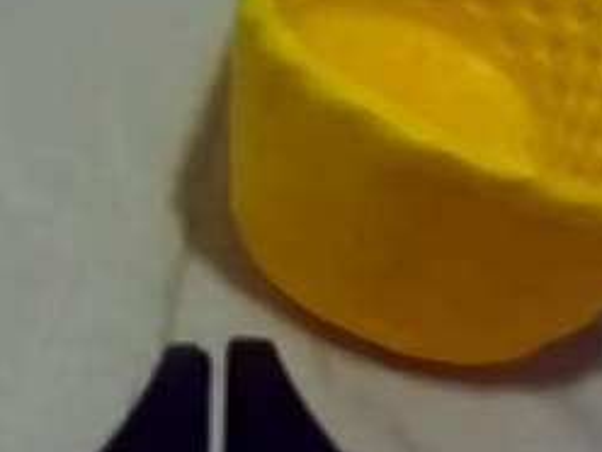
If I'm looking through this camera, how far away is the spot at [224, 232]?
~35.0 cm
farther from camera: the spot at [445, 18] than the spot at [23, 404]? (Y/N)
Y
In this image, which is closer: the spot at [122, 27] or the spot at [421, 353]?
The spot at [421, 353]
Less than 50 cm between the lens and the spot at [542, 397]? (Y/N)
Y
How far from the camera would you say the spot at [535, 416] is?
~33.5 cm
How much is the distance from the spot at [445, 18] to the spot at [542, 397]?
~19.7 cm
